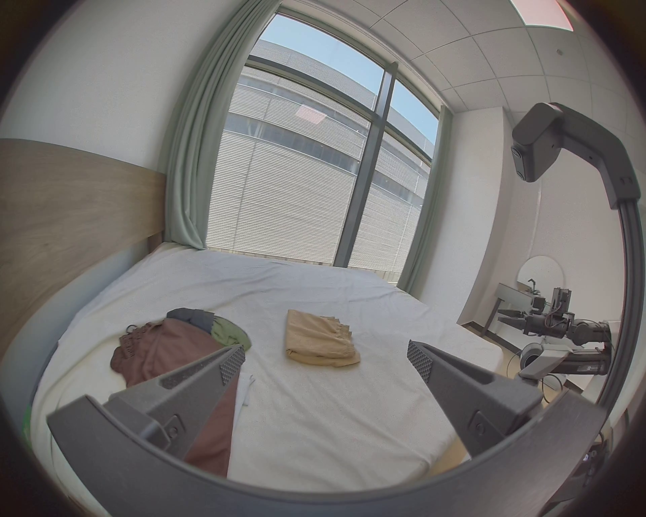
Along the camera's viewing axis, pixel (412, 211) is 2.10 metres out.
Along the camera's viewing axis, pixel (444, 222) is 1.87 metres out.
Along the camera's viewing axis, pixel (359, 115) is 1.48 metres out.
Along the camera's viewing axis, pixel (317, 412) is 0.33 metres out.
